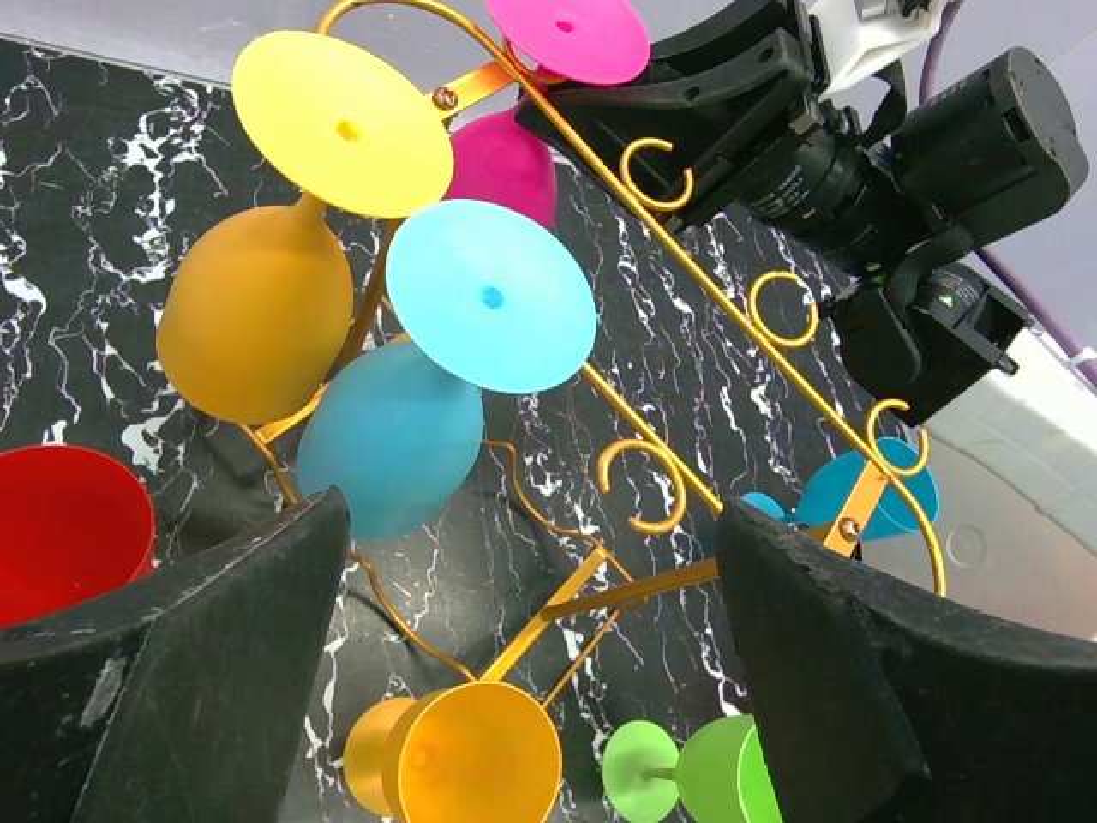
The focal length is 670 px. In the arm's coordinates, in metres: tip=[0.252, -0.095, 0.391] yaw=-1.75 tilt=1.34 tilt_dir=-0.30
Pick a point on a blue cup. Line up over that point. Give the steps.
Blue cup: pixel (395, 432)
Spot straight below the gripper: (287, 654)
Error right in the picture ≈ -0.001 m
Error up in the picture ≈ 0.063 m
Picture right, in the arm's axes = (cos(yaw), sin(yaw)) = (cos(-1.75), sin(-1.75)) = (-0.178, -0.984)
Picture up, in the arm's axes = (-sin(yaw), cos(yaw)) = (0.984, -0.178)
Move = error right × picture right + error up × picture up = -0.001 × (-0.178, -0.984) + 0.063 × (0.984, -0.178) = (0.062, -0.010) m
Goal = tip + move = (0.252, -0.095) + (0.062, -0.010) = (0.314, -0.105) m
Distance to move = √(0.062² + (-0.010)²) = 0.063 m
Lined up before the move (within 0.02 m)? 0.063 ≥ 0.02, so no
